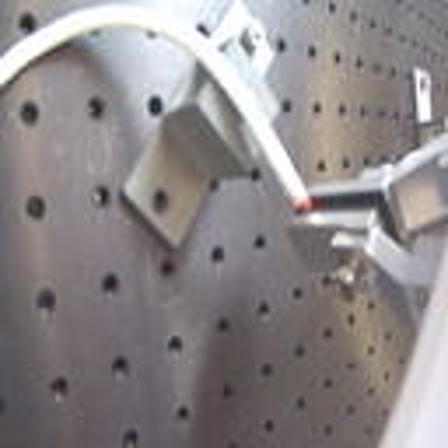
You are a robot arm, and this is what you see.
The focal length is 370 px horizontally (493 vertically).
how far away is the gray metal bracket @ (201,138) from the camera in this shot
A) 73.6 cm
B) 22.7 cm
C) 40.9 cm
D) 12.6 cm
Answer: D
